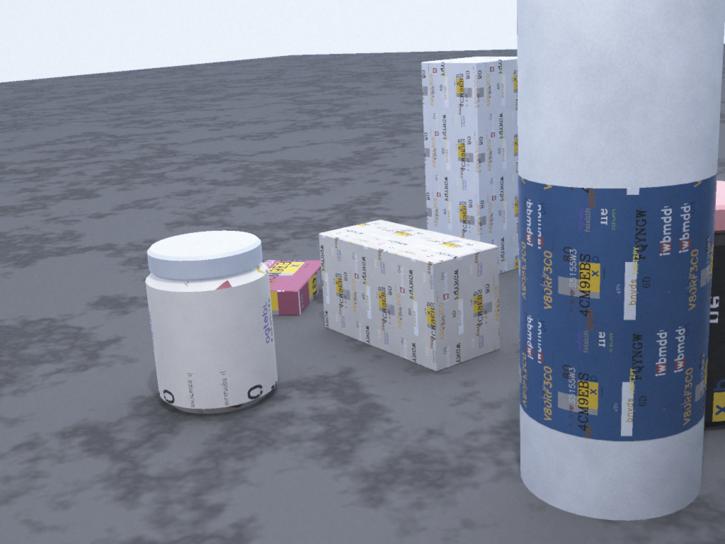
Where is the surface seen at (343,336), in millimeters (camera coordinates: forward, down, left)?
(682, 48, 14)

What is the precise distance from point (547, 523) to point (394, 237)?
28.2cm

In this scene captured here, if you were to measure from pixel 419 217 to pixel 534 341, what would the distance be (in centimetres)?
65.3

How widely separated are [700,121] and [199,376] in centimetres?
31.8

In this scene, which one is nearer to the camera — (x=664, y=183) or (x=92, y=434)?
(x=664, y=183)

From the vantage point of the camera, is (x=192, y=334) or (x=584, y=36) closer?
(x=584, y=36)

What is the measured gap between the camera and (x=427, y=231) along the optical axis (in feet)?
2.19

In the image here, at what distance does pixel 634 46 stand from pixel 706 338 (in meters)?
0.14

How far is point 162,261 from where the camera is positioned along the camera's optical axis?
0.54m

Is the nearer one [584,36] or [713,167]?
[584,36]

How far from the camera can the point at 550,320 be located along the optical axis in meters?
0.41

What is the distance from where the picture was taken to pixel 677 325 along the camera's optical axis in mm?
396

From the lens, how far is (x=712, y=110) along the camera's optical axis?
381 mm

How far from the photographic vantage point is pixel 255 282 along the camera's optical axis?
0.55 m

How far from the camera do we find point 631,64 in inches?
14.27

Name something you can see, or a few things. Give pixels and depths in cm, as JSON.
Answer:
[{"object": "jar", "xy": [211, 321], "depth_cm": 53.6}]

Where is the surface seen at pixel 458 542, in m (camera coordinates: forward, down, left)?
(0.407, 0.122, -0.043)

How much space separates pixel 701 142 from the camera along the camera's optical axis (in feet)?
1.24
